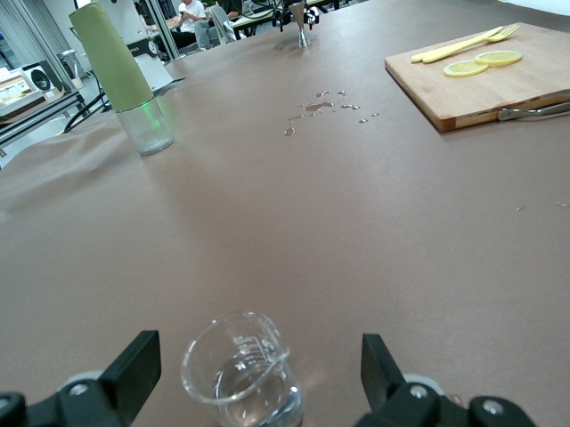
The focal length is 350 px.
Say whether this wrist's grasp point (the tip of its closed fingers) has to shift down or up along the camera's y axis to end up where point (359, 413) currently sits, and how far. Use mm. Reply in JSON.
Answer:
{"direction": "down", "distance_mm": 42}

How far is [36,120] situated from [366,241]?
188.4 cm

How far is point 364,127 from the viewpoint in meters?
0.459

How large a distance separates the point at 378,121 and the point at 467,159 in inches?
6.17

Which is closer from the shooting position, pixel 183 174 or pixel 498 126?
pixel 498 126

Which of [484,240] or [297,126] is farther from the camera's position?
[297,126]

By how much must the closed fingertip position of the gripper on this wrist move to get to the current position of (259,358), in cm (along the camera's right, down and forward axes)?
(-0.6, 2.8, 4.6)

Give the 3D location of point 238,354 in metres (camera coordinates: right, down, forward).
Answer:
(-0.031, 0.088, 0.217)

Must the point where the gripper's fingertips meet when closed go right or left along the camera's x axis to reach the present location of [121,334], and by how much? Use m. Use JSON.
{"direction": "left", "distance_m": 0.119}

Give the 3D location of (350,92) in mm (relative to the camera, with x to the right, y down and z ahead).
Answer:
(108, -209, 587)

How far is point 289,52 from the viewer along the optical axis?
1035mm

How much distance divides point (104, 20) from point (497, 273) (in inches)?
24.15

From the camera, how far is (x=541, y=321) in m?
0.189

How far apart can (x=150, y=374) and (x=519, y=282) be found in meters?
0.215

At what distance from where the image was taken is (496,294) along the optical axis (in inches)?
8.23

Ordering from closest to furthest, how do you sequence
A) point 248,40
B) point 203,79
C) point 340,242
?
1. point 340,242
2. point 203,79
3. point 248,40

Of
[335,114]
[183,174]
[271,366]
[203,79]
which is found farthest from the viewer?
[203,79]

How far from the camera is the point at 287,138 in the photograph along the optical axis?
1.652 ft

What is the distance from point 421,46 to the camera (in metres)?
0.697

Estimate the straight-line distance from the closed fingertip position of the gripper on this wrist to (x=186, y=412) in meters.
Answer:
0.084

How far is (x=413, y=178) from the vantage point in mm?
334

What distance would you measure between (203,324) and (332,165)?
0.232 metres

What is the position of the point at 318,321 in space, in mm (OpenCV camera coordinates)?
(21, 71, 229)

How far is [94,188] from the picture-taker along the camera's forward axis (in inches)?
21.70

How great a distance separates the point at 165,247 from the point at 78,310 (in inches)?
3.69

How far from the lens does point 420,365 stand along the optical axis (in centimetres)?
18.7

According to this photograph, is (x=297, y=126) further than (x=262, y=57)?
No
